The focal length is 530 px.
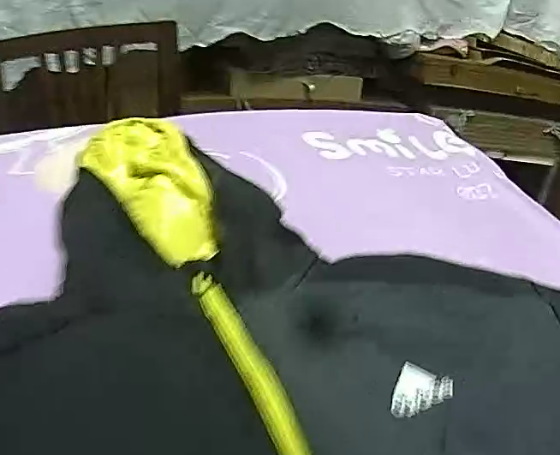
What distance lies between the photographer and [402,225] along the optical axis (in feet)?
1.61

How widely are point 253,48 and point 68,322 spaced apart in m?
1.05

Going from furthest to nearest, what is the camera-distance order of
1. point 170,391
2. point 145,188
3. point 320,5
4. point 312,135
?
point 320,5 > point 312,135 > point 145,188 > point 170,391

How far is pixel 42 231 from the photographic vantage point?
0.41 meters

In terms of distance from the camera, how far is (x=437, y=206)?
539 mm

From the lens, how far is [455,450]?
24.6 centimetres

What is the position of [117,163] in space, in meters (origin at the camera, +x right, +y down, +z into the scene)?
(-0.143, -0.062, 0.460)

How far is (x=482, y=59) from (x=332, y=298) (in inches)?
48.91

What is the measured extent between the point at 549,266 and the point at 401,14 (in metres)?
0.97

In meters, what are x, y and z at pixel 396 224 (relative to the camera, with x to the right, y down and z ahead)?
(0.109, -0.006, 0.490)

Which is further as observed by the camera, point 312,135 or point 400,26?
point 400,26

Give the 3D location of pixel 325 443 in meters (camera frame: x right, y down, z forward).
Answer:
(0.024, 0.102, 0.239)

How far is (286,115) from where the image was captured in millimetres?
709

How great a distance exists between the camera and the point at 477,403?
0.904 feet

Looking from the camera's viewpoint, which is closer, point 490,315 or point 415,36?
point 490,315

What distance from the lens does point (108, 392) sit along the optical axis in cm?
25.0

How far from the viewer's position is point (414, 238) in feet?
1.55

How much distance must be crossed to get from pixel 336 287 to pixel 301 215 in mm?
139

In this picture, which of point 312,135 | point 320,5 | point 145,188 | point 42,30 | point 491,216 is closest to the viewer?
point 145,188

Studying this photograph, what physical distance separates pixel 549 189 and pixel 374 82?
78.6 centimetres

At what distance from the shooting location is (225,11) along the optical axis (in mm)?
1126

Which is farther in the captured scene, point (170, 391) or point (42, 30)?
point (42, 30)

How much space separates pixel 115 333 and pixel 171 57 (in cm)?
77.4
